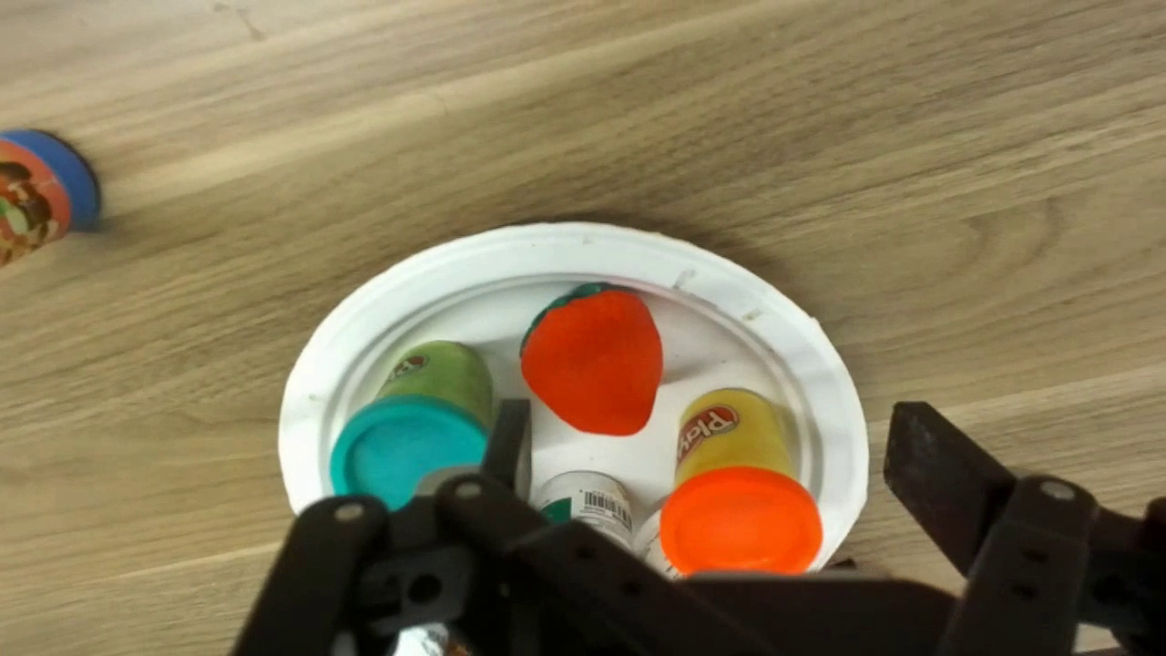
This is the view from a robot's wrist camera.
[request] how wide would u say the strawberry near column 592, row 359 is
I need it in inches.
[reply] It's about 1.8 inches across.
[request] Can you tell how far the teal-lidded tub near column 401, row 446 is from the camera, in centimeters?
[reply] The camera is 19.8 centimeters from the teal-lidded tub near column 401, row 446.
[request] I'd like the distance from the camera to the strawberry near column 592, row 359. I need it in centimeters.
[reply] 19.9 centimeters.
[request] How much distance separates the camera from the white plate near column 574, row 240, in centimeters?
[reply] Close to 20.0 centimeters.
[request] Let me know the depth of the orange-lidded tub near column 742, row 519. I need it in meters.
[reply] Approximately 0.213 meters.
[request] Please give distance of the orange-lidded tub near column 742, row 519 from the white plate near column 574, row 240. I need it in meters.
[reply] roughly 0.103 meters
